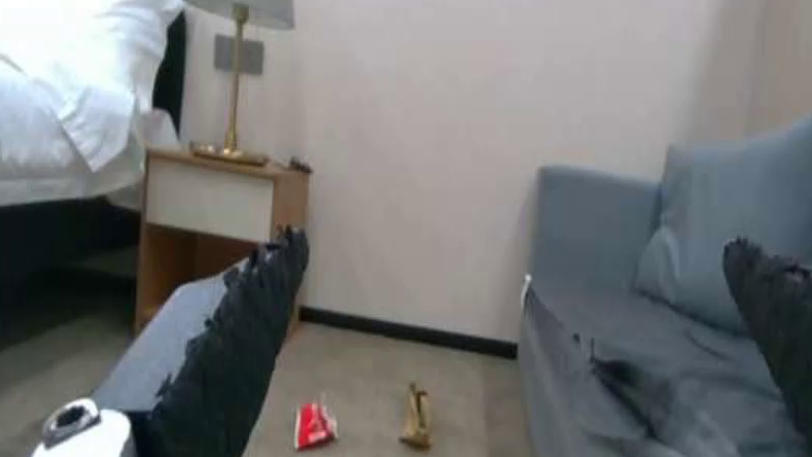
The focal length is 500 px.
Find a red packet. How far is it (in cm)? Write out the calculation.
Position in the image: (315, 428)
Edges: (294, 426), (336, 426)
Apparent size = 336 - 294 = 42 px
Physical size ≈ 10.2 cm
Depth = focal length × physical size / apparent size = 500 × 10.2 / 42 = 121.4 cm
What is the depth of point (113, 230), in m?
1.492
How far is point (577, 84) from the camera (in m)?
1.891
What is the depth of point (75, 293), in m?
1.732
